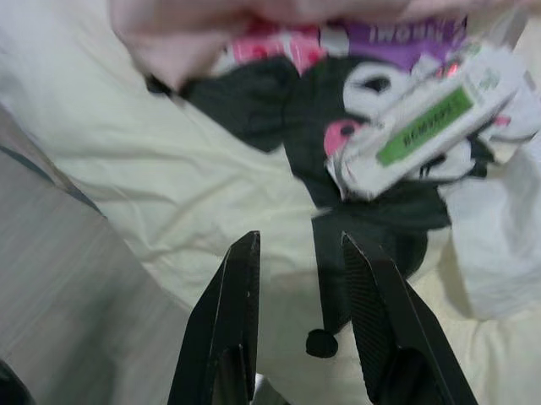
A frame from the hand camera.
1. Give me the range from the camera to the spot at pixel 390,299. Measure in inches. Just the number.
3.0
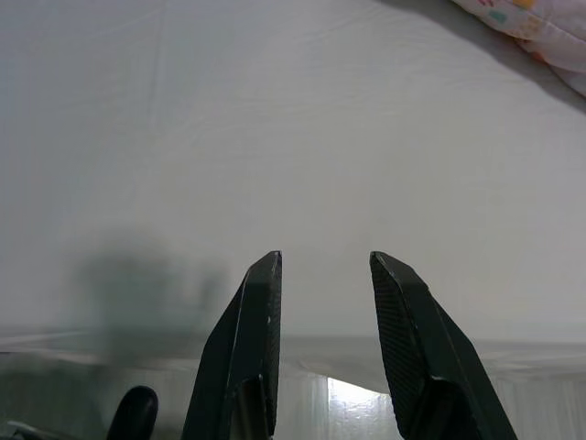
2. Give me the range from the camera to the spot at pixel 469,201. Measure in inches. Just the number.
13.4
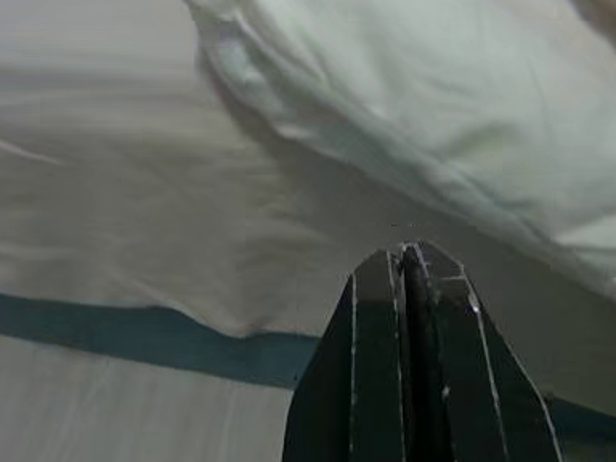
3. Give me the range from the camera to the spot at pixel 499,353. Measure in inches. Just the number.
3.0
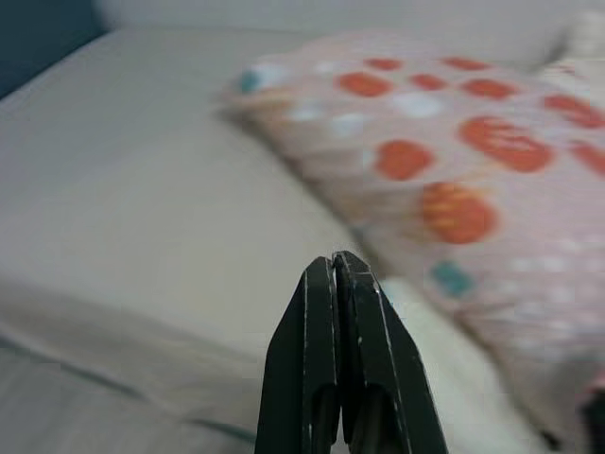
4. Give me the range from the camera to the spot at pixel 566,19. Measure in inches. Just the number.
32.3
